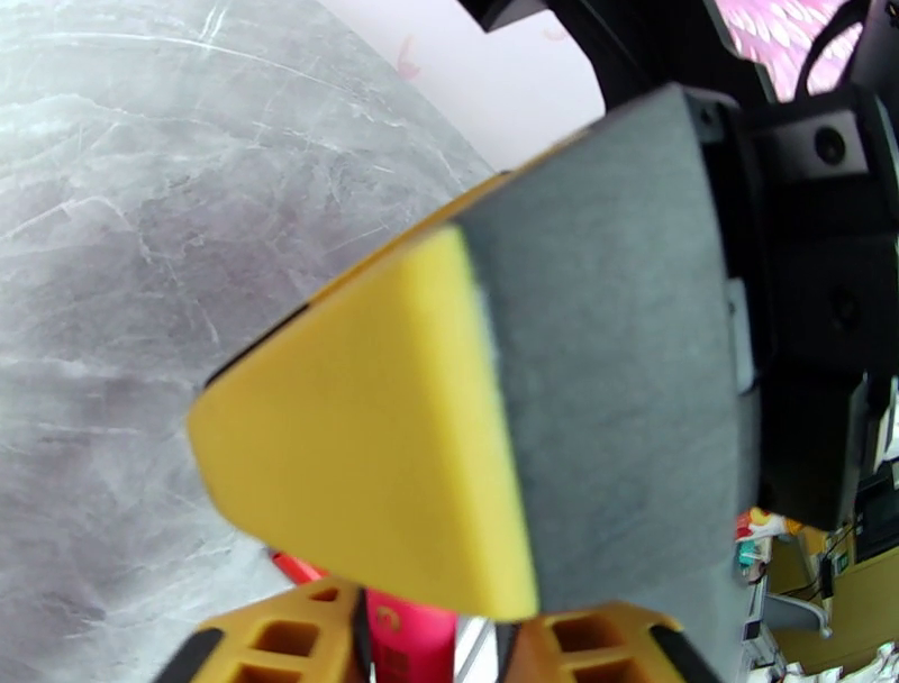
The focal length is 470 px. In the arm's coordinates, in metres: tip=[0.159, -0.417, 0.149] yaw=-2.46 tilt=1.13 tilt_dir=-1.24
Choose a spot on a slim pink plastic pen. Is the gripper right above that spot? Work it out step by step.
Slim pink plastic pen: pixel (405, 640)
Where the gripper would land: (450, 585)
Error right in the image ≈ -0.019 m
Error up in the image ≈ -0.011 m
Image right, in the arm's axes = (cos(yaw), sin(yaw)) = (cos(-2.46), sin(-2.46)) = (-0.777, -0.630)
Image up, in the arm's axes = (-sin(yaw), cos(yaw)) = (0.630, -0.777)
Move = error right × image right + error up × image up = -0.019 × (-0.777, -0.630) + (-0.011) × (0.630, -0.777) = (0.008, 0.021) m
New position = tip + move = (0.159, -0.417) + (0.008, 0.021) = (0.167, -0.396) m
Length of the move = √(0.008² + 0.021²) = 0.022 m
Lined up (within 0.02 m)? 0.022 ≥ 0.02, so no
